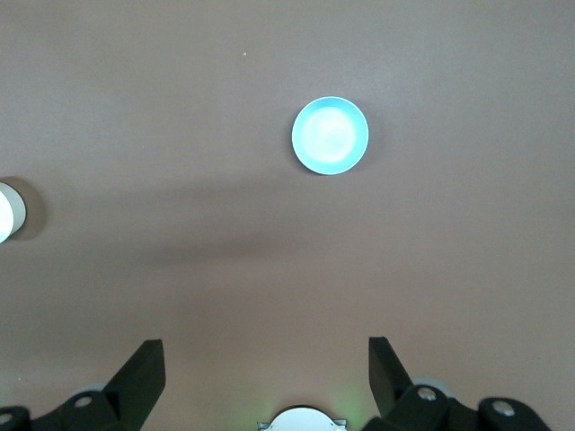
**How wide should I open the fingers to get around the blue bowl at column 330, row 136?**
It measures about 126 millimetres.

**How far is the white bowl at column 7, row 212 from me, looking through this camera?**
Looks like 585 millimetres.

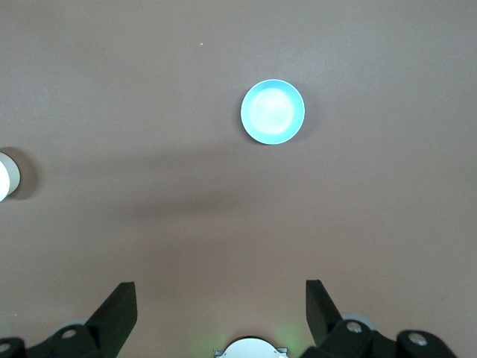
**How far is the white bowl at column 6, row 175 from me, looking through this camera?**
Looks like 584 millimetres.

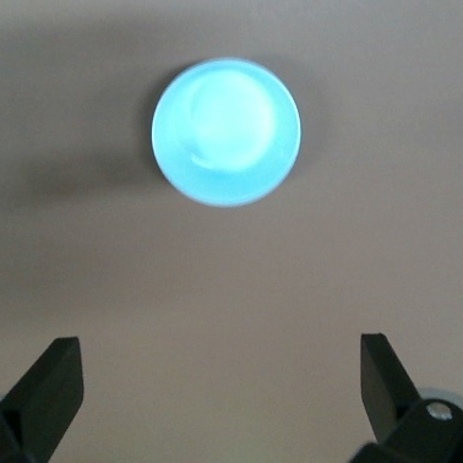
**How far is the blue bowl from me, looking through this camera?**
Looks like 414 millimetres.

